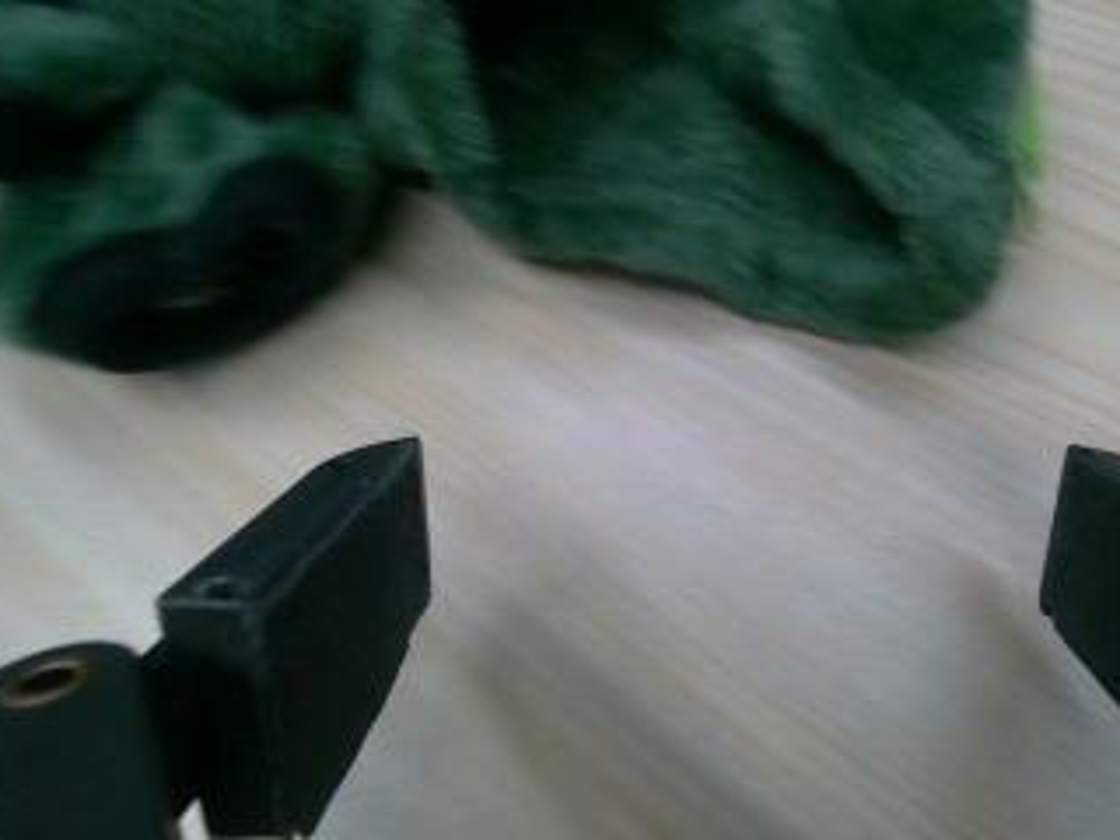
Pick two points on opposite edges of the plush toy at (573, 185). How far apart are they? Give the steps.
Physical size: about 15.9 cm
Edges: (8, 185), (1020, 185)
Size in the image = 1020 - 8 = 1012 px
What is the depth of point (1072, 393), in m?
0.125
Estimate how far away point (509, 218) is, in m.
0.136
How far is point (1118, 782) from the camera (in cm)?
9.7
